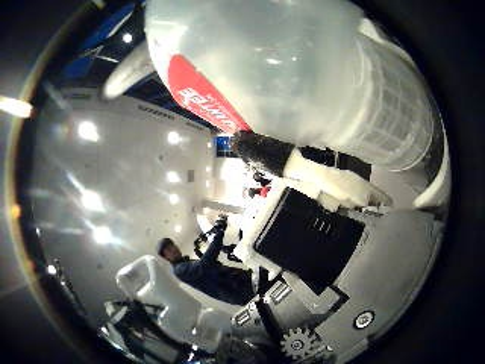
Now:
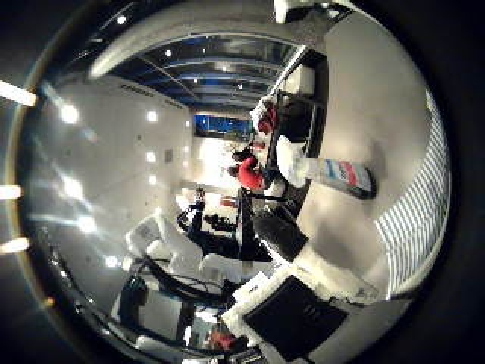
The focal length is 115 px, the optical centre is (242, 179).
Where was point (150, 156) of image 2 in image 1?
[172, 176]
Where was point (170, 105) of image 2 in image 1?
[191, 127]
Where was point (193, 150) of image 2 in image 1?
[215, 171]
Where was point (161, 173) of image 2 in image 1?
[183, 192]
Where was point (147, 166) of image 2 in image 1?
[169, 185]
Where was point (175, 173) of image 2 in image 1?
[196, 193]
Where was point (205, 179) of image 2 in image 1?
[227, 199]
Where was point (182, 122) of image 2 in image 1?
[204, 143]
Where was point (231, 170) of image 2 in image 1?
[252, 191]
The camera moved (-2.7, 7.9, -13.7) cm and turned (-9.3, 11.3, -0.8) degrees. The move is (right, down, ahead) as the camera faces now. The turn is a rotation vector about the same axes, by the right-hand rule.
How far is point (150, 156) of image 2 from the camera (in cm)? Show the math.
In image 1: (172, 176)
Lens distortion: too large to triangulate
Depth ≈ 332.1 cm
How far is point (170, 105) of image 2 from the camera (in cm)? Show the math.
In image 1: (191, 127)
Lens distortion: too large to triangulate
Depth ≈ 362.7 cm
